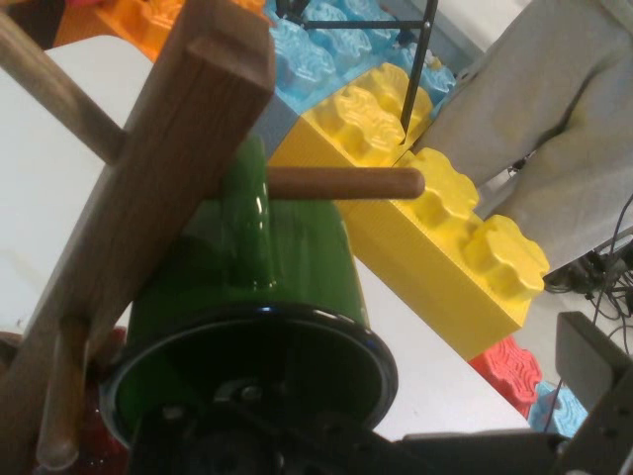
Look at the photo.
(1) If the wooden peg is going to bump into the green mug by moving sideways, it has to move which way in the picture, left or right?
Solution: left
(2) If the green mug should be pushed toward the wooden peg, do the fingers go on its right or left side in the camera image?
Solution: left
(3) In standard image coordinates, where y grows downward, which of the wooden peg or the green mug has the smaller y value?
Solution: the wooden peg
